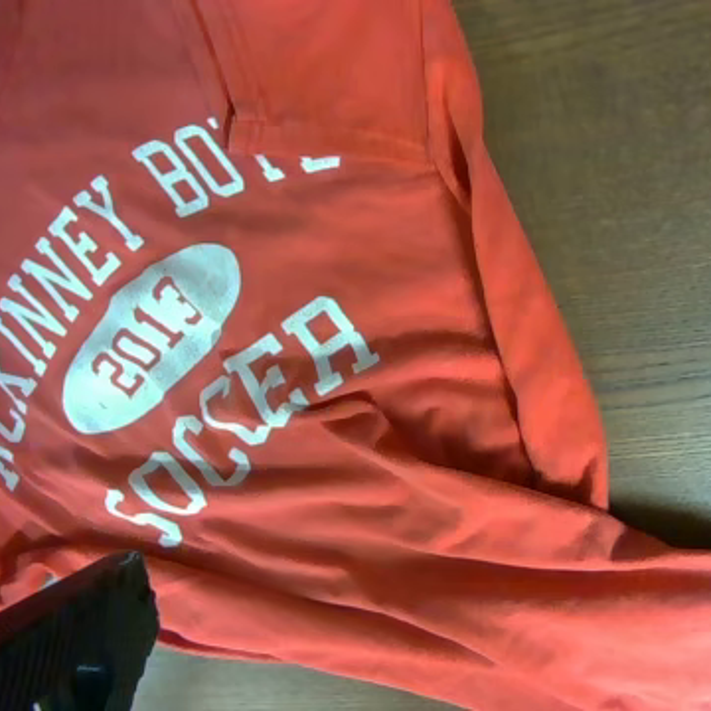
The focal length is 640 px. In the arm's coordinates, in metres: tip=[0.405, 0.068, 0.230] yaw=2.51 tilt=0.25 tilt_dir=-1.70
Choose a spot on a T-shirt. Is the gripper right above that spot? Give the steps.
T-shirt: at (200, 354)
Going straight down, the gripper lands at: (510, 332)
Error right in the image ≈ -0.169 m
Error up in the image ≈ -0.018 m
Image right, in the arm's axes = (cos(yaw), sin(yaw)) = (cos(2.51), sin(2.51)) = (-0.807, 0.590)
Image up, in the arm's axes = (-sin(yaw), cos(yaw)) = (-0.590, -0.807)
Move = error right * image right + error up * image up = -0.169 * (-0.807, 0.590) + (-0.018) * (-0.590, -0.807) = (0.147, -0.085) m
Goal = tip + move = (0.405, 0.068) + (0.147, -0.085) = (0.552, -0.017) m
Length of the move = sqrt(0.147^2 + (-0.085)^2) = 0.170 m
Lined up (within 0.02 m)? 0.170 >= 0.02, so no
